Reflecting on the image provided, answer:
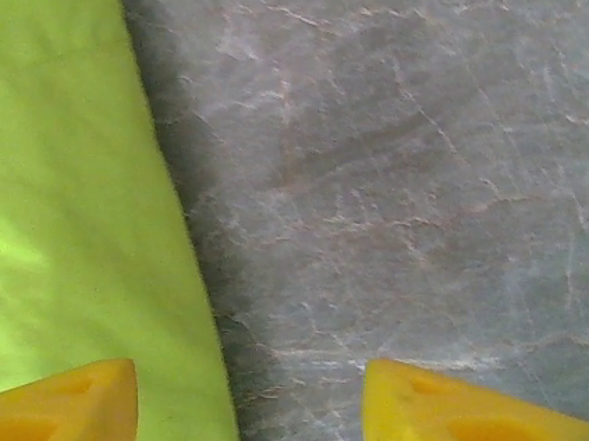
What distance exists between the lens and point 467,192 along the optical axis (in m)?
0.183

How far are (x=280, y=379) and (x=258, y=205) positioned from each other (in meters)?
0.069

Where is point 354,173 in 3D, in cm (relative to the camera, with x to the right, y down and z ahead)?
(2.0, -1.6, 18.6)

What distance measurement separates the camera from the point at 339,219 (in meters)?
0.192

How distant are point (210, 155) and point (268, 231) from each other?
0.112ft

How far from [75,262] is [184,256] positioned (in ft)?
0.117

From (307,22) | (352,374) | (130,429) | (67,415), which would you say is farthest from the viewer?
(352,374)

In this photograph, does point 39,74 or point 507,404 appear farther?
point 39,74

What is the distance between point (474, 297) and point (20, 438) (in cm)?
15.6

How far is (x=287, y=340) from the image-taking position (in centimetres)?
20.8

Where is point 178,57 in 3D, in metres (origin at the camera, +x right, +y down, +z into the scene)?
(-0.040, -0.057, 0.183)

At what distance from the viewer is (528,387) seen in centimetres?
19.9

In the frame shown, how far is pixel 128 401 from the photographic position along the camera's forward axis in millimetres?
88

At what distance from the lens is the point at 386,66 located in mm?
175

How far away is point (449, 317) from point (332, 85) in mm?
90

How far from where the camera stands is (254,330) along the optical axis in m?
0.209

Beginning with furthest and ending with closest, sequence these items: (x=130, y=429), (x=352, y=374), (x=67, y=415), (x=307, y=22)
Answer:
1. (x=352, y=374)
2. (x=307, y=22)
3. (x=130, y=429)
4. (x=67, y=415)

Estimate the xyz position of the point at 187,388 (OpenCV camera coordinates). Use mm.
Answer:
(-34, 52, 171)

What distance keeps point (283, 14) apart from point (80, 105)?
0.072m

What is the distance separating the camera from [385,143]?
0.182 metres

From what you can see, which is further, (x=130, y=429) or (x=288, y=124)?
(x=288, y=124)

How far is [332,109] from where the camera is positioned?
181 mm
